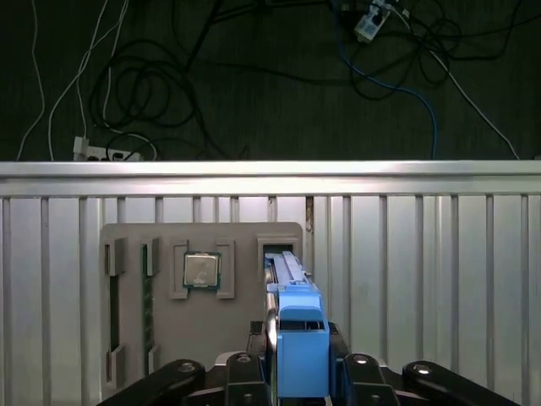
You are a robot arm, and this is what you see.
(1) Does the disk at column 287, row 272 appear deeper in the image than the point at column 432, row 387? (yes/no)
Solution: yes
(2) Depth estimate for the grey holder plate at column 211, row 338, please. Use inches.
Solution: approximately 13.6 inches
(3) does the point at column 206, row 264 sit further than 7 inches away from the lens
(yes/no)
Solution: yes
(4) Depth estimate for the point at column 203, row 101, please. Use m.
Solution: approximately 1.193 metres
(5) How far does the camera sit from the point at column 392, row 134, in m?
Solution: approximately 1.215 metres
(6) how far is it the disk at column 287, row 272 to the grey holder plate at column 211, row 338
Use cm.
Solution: approximately 19.4 centimetres
